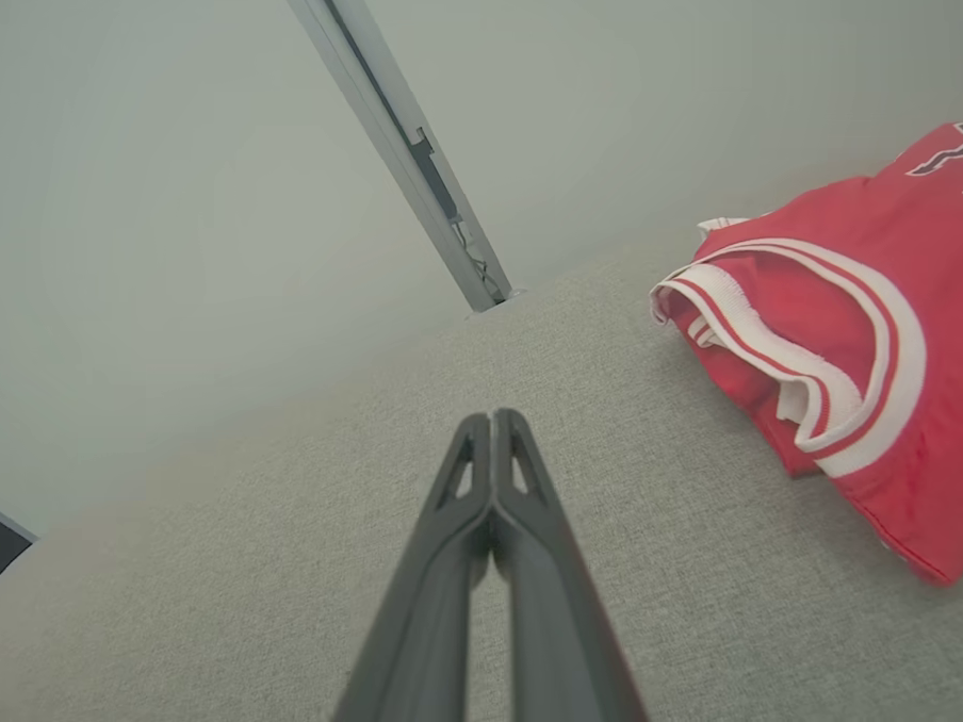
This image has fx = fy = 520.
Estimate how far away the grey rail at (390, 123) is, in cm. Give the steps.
True size ≈ 7.8 cm
Endpoints: (368, 137), (419, 106)
Size in pixels = √((419 - 368)² + (137 - 106)²) = 60 px
Distance from the camera = focal length × true size / size in pixels = 520 × 7.8 / 60 = 67.6 cm
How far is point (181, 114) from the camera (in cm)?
65.8
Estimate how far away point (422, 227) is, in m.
0.755
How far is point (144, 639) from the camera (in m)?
0.348
